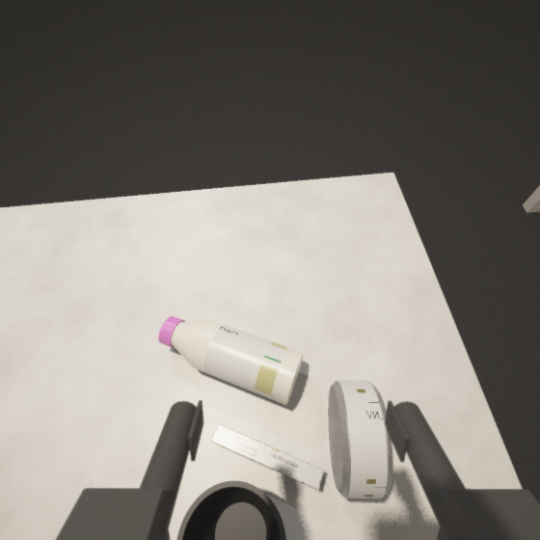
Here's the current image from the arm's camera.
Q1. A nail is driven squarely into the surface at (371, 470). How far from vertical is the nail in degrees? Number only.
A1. 36

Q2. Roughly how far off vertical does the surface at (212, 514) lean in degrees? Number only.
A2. 17

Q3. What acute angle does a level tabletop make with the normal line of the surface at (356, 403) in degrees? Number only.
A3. 65

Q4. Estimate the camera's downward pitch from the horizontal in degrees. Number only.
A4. 58

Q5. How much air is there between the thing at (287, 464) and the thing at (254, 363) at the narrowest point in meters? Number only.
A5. 0.036

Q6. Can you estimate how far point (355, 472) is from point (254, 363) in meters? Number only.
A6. 0.115

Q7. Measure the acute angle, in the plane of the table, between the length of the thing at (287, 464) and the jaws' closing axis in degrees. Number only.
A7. 21

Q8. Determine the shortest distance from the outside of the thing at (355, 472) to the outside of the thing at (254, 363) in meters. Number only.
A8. 0.032

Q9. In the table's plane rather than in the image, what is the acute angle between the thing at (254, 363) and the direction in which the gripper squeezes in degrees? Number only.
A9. 21

